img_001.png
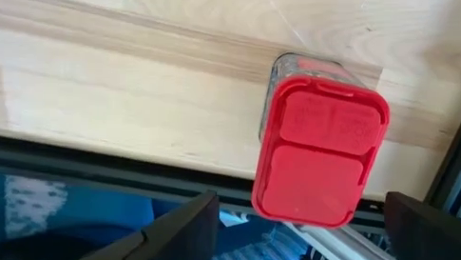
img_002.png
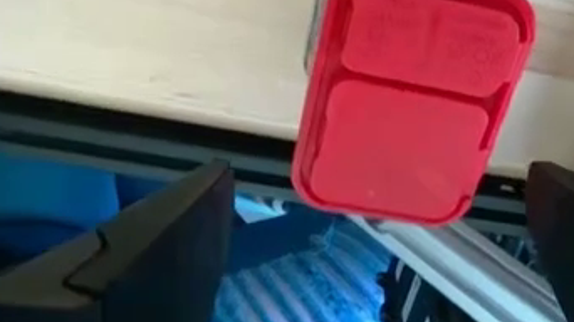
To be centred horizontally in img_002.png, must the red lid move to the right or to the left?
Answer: left
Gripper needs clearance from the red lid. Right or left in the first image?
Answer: left
